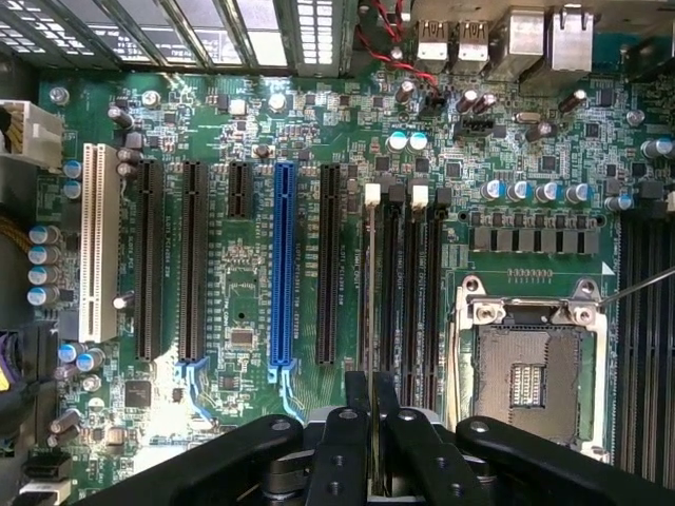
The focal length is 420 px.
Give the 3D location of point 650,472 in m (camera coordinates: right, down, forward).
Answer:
(0.149, 0.103, 0.196)

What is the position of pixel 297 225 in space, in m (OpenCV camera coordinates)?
(-0.018, -0.015, 0.193)

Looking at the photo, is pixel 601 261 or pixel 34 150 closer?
pixel 34 150

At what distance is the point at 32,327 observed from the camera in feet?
0.572

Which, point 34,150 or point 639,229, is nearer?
point 34,150

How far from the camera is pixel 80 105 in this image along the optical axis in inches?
7.47

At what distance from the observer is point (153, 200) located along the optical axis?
18.3cm

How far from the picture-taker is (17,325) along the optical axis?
183mm

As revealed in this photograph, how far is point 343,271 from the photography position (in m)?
0.193

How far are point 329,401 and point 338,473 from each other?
4.63 inches

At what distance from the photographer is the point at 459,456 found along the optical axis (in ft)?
0.281

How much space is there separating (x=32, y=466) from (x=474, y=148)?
0.248 metres

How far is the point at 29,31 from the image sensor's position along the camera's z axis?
15.9cm

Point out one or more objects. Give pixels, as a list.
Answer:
- ram (369,317)

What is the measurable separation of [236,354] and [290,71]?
0.437 ft

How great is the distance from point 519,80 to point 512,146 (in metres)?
0.031

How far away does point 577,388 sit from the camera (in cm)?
19.6
